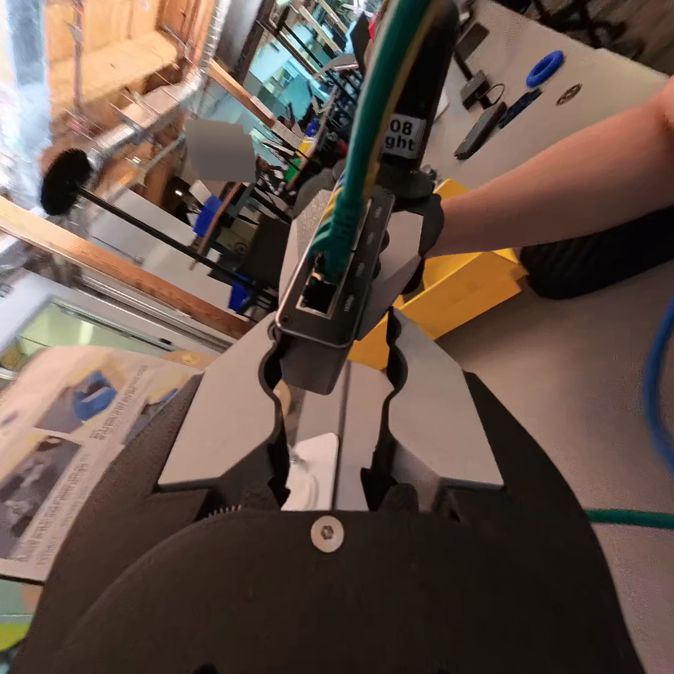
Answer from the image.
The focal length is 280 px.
**Question:** So how far away from us is the printed poster at pixel x=72, y=437 in this picture, in mm? Format: JSON
**Answer:** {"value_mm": 384}

**Question:** Check whether the yellow bin at pixel x=455, y=288 lies at a greater depth than the switch at pixel x=314, y=349. Format: JSON
**Answer:** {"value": true}

**Question:** At what distance from the camera does the grey table at pixel x=546, y=401 appear, in mm? Format: JSON
**Answer:** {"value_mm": 295}

**Question:** which one closer to camera, pixel x=94, y=412 or pixel x=297, y=145? Format: JSON
**Answer:** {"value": "pixel x=94, y=412"}

